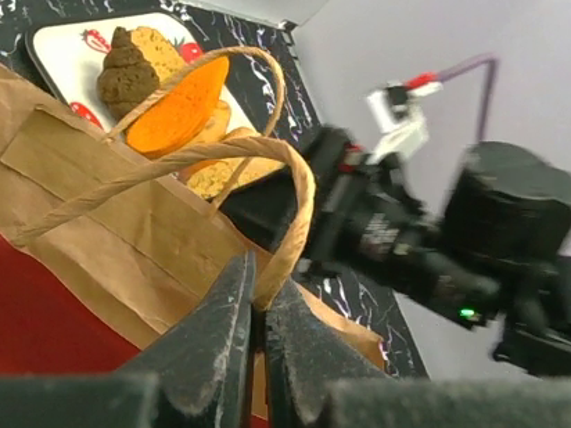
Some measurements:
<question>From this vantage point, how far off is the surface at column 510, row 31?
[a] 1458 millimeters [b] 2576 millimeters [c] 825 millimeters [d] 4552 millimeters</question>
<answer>[c]</answer>
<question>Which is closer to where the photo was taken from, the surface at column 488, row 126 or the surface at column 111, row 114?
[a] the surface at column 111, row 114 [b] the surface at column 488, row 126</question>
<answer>[a]</answer>
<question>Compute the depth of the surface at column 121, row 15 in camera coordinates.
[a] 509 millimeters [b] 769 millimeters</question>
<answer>[b]</answer>
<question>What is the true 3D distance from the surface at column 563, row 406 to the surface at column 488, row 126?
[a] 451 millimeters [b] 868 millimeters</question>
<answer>[b]</answer>
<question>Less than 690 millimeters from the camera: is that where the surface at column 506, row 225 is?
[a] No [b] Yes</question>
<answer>[b]</answer>
